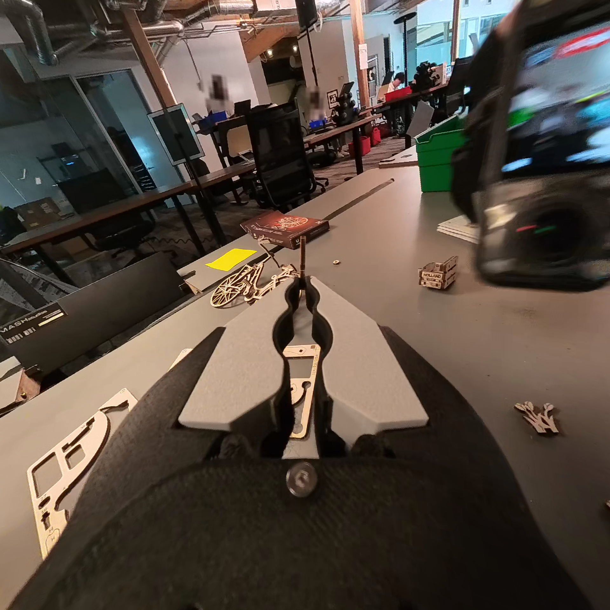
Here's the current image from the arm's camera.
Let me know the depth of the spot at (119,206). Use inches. about 72.7 in
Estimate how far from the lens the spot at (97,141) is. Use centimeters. about 457.6 cm
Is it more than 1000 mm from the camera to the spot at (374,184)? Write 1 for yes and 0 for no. 0
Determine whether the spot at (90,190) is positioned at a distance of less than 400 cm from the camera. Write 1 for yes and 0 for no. 1
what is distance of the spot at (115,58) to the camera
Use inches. about 166.7 in
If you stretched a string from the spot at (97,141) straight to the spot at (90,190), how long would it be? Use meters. about 3.291 m
